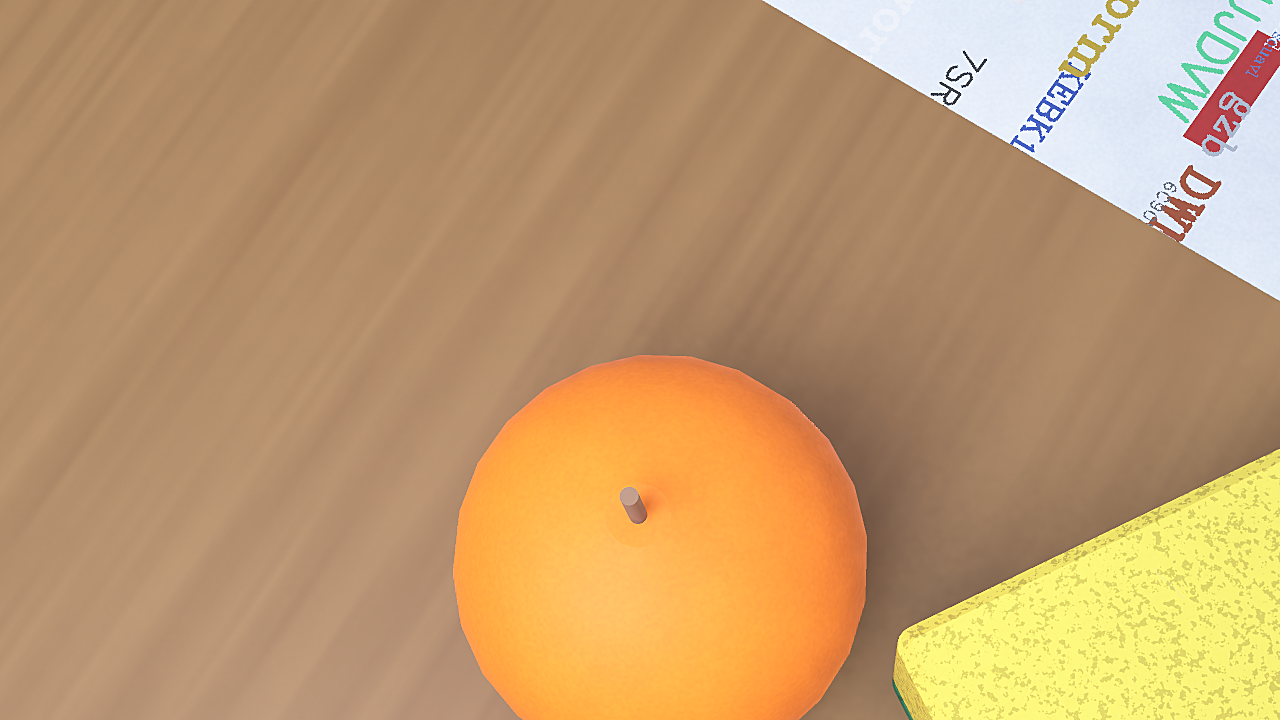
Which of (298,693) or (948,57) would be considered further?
(948,57)

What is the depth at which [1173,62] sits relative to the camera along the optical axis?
1.015 feet

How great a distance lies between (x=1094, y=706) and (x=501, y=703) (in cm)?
9.8

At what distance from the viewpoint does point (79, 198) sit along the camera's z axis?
32.6 cm

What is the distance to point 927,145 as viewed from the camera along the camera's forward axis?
31.0cm

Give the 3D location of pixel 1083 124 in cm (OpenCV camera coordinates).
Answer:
(7.9, -4.2, 30.7)

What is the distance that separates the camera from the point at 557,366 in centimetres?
30.4

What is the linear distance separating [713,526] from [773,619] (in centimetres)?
1.5

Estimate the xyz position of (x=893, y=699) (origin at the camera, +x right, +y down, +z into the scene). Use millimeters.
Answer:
(41, 55, 279)

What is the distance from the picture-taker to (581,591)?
23.4 cm

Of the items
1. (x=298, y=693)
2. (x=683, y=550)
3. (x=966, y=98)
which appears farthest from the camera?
(x=966, y=98)

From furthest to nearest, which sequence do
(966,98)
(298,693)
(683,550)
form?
(966,98) > (298,693) > (683,550)

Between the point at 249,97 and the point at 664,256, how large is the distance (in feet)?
0.286

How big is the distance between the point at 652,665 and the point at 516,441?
3.9cm

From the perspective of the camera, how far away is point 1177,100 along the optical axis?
307 mm

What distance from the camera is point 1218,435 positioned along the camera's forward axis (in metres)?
0.287

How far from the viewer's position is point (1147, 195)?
302 millimetres

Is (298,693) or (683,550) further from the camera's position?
(298,693)

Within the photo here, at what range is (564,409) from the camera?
0.810 feet

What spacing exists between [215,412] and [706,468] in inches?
4.38

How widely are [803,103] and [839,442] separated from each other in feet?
0.212

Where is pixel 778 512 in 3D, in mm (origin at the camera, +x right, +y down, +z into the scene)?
(19, 21, 237)
